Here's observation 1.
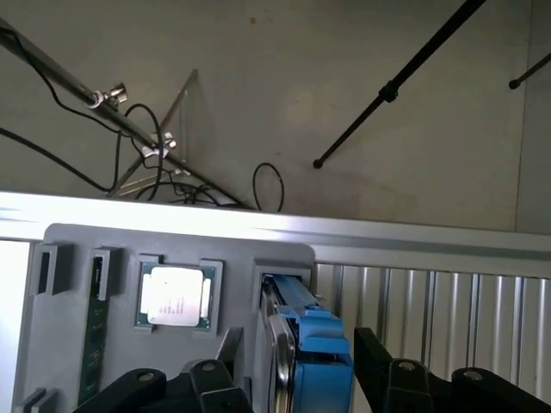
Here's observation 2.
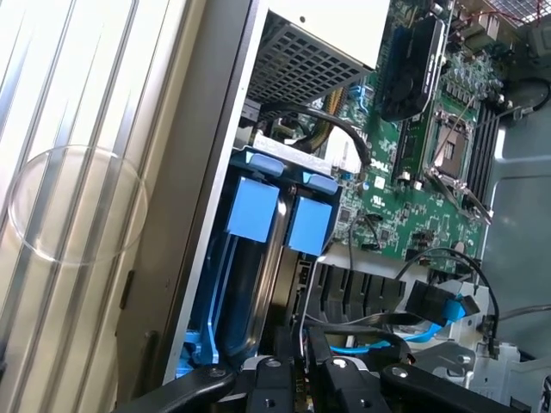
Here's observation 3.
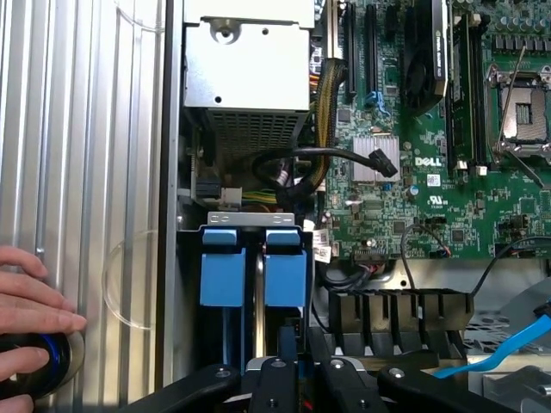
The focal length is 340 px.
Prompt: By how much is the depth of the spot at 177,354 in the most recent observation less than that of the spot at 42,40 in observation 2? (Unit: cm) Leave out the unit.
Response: 8.7

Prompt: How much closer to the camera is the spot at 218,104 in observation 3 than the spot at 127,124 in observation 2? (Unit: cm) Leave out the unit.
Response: 11.3

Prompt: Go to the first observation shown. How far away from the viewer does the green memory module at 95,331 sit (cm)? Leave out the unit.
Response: 23.8

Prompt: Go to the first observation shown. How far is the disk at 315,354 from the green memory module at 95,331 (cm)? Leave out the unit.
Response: 18.8

